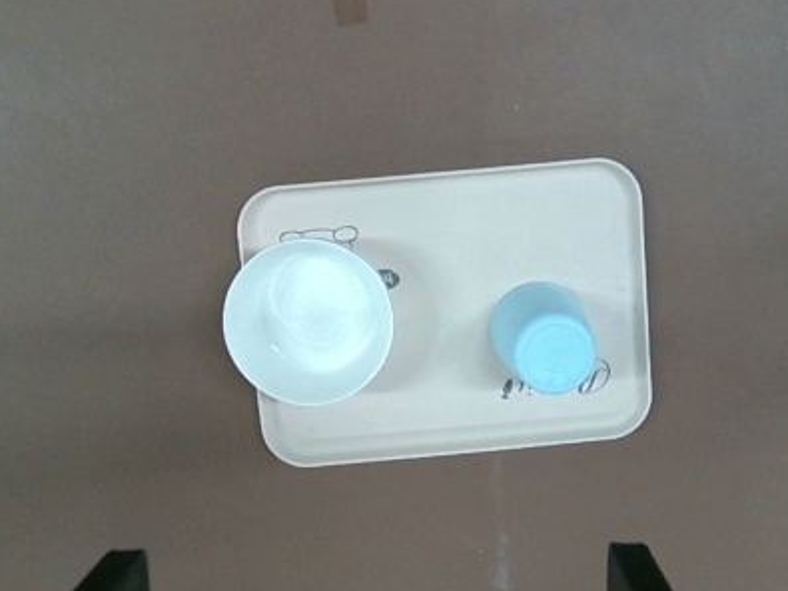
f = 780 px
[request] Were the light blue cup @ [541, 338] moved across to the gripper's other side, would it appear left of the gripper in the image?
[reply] yes
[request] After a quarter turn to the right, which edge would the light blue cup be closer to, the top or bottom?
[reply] bottom
